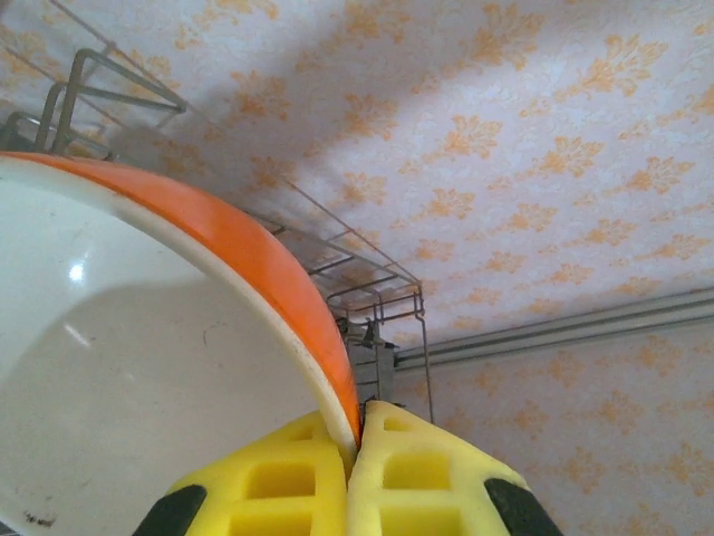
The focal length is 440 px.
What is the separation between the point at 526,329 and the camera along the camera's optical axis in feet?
2.342

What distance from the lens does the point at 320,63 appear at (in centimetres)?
34.1

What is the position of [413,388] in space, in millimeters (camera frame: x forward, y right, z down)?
(837, 118, 227)

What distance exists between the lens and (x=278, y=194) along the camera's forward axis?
0.483 m

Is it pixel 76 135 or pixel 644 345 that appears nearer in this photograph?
pixel 76 135

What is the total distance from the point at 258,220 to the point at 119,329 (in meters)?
0.405

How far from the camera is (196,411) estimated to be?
133mm

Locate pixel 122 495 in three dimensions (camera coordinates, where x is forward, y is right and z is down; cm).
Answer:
(12.9, -6.8, 6.7)

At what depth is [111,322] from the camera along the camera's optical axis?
12.6cm

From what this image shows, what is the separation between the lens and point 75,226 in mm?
106

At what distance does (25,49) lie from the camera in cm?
34.7

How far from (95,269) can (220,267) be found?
0.070m

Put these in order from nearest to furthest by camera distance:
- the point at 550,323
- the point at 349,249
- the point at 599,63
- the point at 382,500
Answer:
the point at 382,500
the point at 599,63
the point at 349,249
the point at 550,323

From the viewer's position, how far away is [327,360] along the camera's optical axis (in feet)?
0.253

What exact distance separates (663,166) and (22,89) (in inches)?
22.93

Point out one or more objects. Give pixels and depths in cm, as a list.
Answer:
- orange bowl [146, 357]: 13.0 cm

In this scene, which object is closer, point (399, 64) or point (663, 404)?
point (399, 64)

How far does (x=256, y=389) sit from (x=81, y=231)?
61 millimetres
